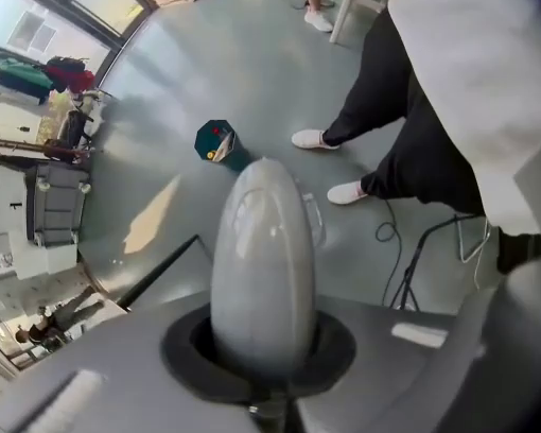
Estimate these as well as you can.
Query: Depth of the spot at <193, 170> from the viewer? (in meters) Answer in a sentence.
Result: I'd say 1.008 m.
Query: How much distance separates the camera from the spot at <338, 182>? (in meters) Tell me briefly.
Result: Maybe 0.940 m.
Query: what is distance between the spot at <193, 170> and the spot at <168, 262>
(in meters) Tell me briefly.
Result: Just about 0.649 m.
